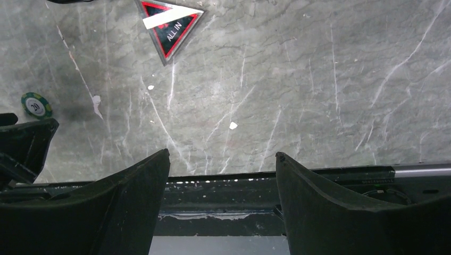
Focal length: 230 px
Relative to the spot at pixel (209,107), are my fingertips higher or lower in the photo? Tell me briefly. The fingertips are lower in the photo.
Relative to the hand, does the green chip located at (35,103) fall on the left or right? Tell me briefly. Easy: left.
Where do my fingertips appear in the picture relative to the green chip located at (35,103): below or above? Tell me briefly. The fingertips appear below the green chip located at (35,103) in the picture.
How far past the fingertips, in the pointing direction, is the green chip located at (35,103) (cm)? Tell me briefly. Roughly 13.8 cm ahead of the tips.
